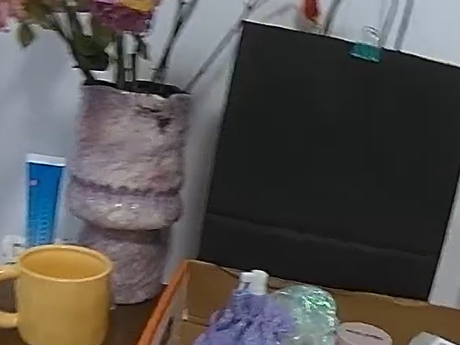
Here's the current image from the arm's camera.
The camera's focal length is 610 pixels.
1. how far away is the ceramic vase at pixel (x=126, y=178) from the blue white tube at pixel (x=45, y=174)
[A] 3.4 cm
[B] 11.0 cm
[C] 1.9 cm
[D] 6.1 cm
[B]
